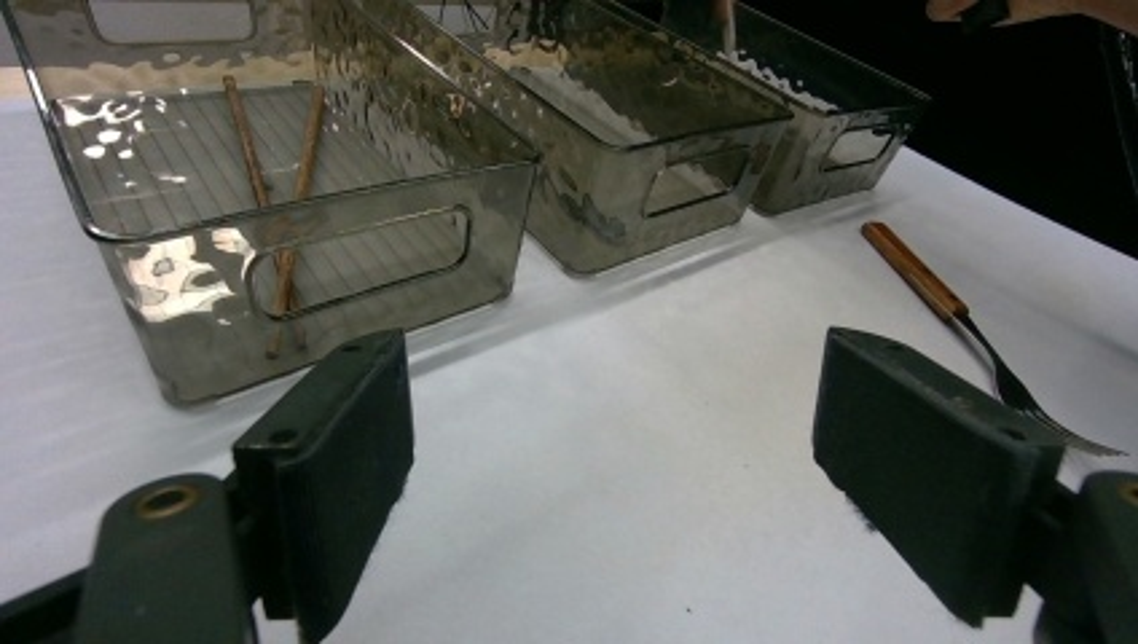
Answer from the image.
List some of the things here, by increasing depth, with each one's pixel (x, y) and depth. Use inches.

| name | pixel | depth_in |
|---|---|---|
| clear gray plastic bin | [645, 143] | 10.6 |
| clear gray plastic bin | [261, 186] | 12.0 |
| clear gray plastic bin | [849, 122] | 14.9 |

